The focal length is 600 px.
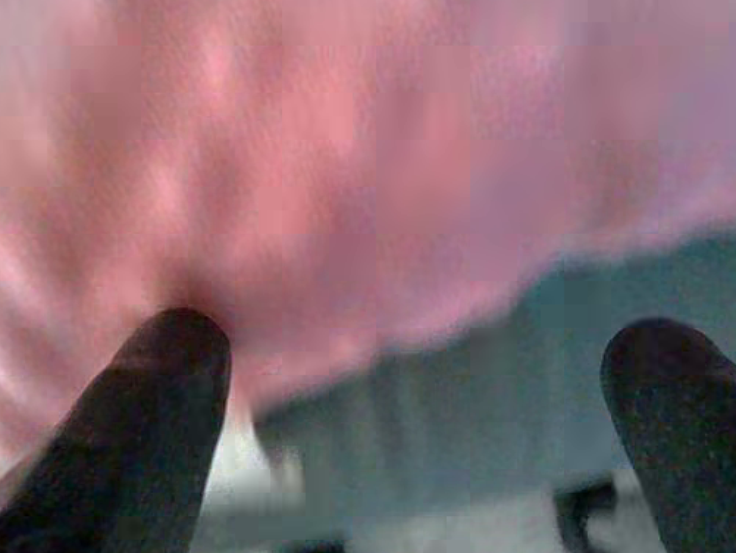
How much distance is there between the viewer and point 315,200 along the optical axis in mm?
87

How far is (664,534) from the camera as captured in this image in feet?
0.269

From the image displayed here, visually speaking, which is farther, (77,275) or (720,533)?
(77,275)

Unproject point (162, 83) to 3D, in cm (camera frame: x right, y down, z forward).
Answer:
(-2.7, -2.5, 8.0)

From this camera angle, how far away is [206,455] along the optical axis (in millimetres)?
85

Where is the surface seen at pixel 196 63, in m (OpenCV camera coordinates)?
(-0.022, -0.027, 0.078)

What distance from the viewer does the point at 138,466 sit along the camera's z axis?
6.4cm

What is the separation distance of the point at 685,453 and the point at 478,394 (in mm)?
88

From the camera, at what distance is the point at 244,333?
0.328 ft

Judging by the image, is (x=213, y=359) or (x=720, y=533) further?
(x=213, y=359)

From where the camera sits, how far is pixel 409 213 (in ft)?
0.305

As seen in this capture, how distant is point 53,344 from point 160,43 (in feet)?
0.171

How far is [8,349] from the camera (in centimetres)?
9.9

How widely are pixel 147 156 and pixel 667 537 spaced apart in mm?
91

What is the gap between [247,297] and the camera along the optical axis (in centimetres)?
9.6

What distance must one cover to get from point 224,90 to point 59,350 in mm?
52

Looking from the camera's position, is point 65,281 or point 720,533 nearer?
point 720,533

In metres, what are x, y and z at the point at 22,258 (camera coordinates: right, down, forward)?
(-0.052, -0.003, 0.091)

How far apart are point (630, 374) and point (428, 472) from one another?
94mm

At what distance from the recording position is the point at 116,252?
91 millimetres
